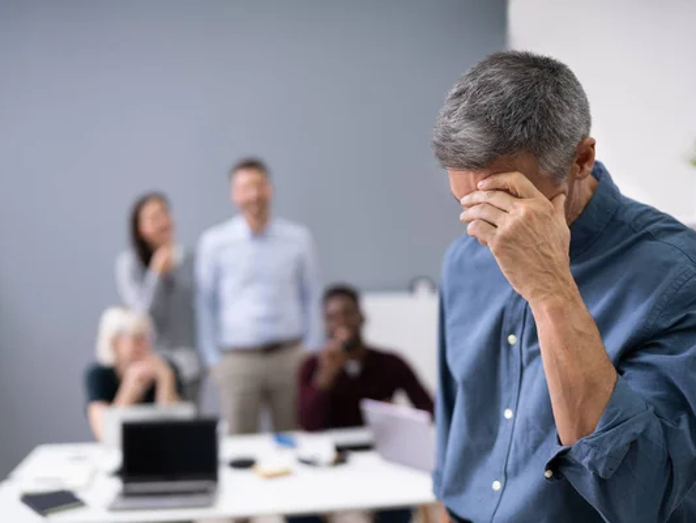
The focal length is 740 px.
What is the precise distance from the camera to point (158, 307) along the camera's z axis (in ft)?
12.2

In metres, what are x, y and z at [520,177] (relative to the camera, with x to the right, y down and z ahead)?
(0.20, -0.10, 0.87)

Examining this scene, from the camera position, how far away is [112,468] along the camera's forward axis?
2512mm

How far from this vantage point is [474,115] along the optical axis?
35.3 inches

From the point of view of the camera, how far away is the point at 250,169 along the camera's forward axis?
3750 mm

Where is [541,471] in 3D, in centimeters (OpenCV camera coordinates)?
(27, 29, 103)

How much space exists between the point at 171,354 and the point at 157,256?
50 cm

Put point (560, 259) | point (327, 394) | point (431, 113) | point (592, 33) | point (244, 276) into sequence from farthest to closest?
1. point (431, 113)
2. point (244, 276)
3. point (327, 394)
4. point (592, 33)
5. point (560, 259)

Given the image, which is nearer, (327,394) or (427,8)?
(327,394)

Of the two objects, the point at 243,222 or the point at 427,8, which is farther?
the point at 427,8

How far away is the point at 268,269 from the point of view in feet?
12.9

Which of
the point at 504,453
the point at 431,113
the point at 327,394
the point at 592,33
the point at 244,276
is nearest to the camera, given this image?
the point at 504,453

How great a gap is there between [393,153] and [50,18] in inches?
86.4

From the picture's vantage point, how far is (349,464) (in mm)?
2512

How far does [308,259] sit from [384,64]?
145 cm

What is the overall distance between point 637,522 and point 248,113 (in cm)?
396

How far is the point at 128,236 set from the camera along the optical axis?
4.12 m

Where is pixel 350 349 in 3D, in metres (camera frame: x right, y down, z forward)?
(0.01, 0.37, 3.12)

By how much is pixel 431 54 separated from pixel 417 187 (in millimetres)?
850

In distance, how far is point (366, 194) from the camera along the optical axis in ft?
15.2

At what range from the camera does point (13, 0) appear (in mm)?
4273

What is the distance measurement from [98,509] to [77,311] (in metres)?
2.43
